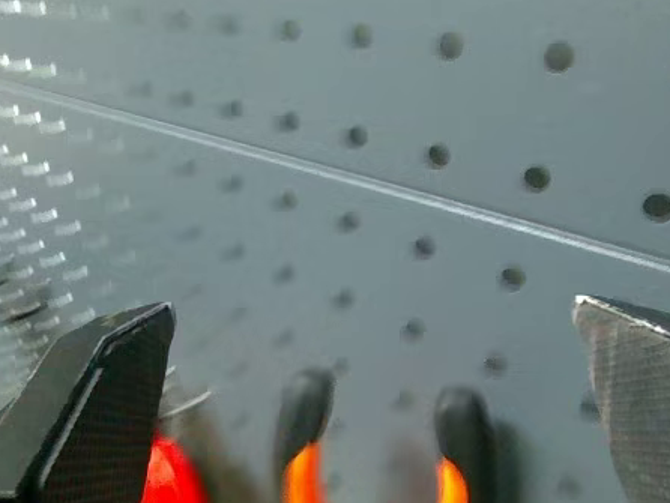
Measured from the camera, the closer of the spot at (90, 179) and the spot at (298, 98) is the spot at (298, 98).
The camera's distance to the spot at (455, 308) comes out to 15.5cm.
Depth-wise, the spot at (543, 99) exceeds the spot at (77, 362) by 5.8cm.
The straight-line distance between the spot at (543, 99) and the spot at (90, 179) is 19.6cm.
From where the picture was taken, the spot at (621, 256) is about 12.8cm away.
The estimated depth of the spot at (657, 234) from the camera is 12.3cm.
